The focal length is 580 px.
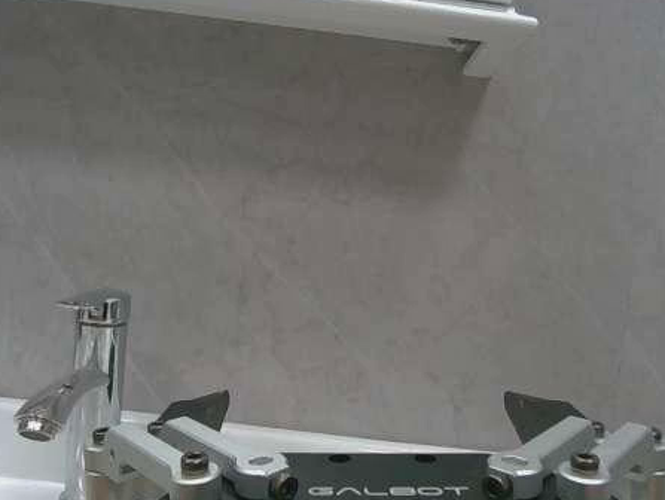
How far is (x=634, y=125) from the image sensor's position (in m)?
0.573

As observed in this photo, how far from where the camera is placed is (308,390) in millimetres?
566

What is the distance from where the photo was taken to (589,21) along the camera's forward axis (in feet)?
1.881

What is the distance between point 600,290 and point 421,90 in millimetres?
267

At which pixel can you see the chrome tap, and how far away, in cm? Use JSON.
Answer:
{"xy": [87, 384], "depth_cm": 45.3}

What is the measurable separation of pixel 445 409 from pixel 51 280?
1.334 ft

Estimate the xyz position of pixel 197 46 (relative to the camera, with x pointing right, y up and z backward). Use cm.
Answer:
(-13.1, 19.6, -56.7)

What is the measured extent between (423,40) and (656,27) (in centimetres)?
23.8

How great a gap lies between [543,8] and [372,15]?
0.696 feet

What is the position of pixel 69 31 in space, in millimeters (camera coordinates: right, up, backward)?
(-254, 210, -566)

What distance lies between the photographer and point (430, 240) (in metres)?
0.569

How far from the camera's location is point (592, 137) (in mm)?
573

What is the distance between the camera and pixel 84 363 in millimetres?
476

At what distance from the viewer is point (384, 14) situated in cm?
46.3

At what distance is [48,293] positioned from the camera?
56.4cm
